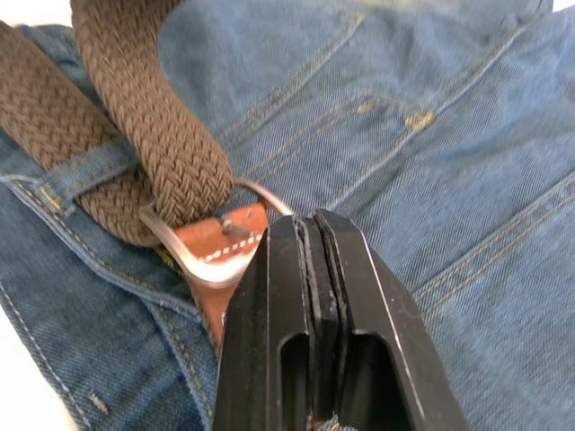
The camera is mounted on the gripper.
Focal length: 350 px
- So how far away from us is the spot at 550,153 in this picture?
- 206 mm.
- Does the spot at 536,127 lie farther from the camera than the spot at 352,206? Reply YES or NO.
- YES.
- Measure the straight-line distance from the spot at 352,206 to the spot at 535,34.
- 218 mm.
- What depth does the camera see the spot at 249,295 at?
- 62 mm.
